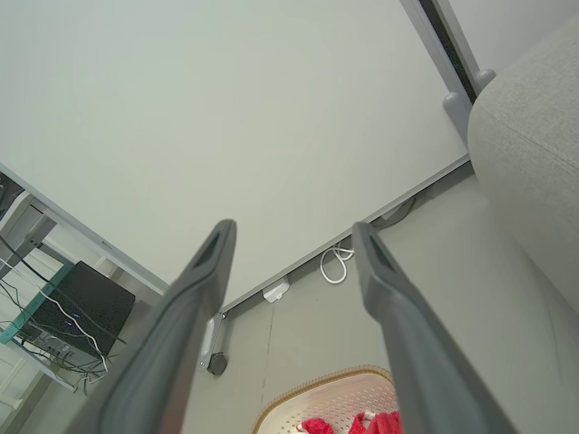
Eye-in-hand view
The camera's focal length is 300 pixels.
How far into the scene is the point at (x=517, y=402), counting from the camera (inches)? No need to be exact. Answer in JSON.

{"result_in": 16}

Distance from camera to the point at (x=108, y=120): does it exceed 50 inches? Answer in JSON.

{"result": false}

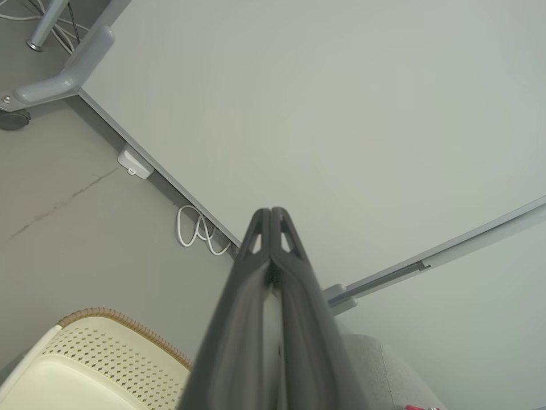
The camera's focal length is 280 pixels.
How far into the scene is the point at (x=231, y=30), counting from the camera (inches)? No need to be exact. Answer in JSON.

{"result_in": 23}

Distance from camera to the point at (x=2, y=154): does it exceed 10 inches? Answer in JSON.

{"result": true}

